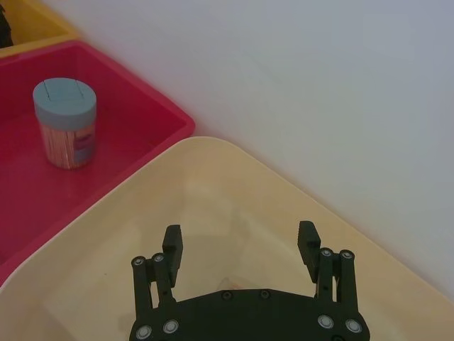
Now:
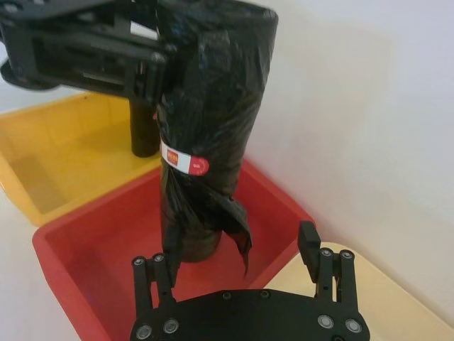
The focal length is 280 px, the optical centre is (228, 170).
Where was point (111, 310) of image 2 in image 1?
out of view
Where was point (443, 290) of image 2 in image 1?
[314, 165]
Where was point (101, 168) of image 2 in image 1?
out of view
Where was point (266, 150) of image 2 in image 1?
[146, 50]
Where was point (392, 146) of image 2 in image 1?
[263, 14]
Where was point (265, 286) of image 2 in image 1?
[136, 172]
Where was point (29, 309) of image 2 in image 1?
out of view
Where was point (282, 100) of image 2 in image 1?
out of view
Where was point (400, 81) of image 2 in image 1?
out of view
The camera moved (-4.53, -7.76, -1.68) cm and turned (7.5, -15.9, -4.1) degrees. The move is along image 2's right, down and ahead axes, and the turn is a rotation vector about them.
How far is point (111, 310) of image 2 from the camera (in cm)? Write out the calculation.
Match in image 1: out of view, so can't triangulate
Depth ≈ 28.0 cm
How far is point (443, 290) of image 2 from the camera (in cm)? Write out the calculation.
Match in image 1: (314, 165)
Lens distortion: small
Corrected for the turn = (314, 165) rotated by (-7.5, 15.9, 4.1) degrees = (410, 214)
Disparity in y = 214 − 290 = -76 px
Pixels from centre = 214 − 170 = 44 px
Depth = (focal length × move down − pixels from centre × move ahead) ÷ disparity = (280 × (-7.76) − 44 × (-1.68)) ÷ (-76) = (-2172.8 − (-73.92)) ÷ (-76) = -2098.88 ÷ (-76) = 27.6 cm
